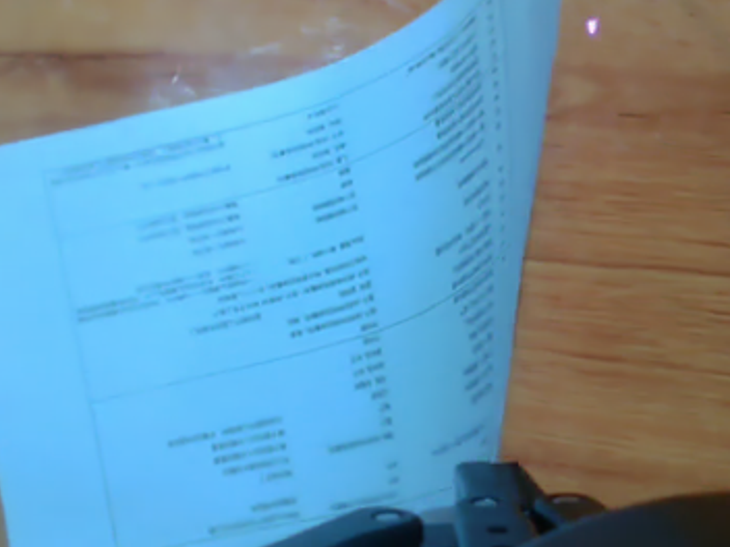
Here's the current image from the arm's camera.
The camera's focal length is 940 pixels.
the surface at 583,405 z distance from camera = 37.2 centimetres
the surface at 13,525 distance from viewpoint = 37.3 centimetres
distance camera to the surface at 21,340 = 37.8 centimetres
camera-to-surface at 220,17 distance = 38.8 centimetres
depth at the surface at 515,129 = 38.0 centimetres
distance from camera to the surface at 621,233 = 37.8 centimetres
d(the surface at 21,340, the surface at 515,129) = 21.8 centimetres
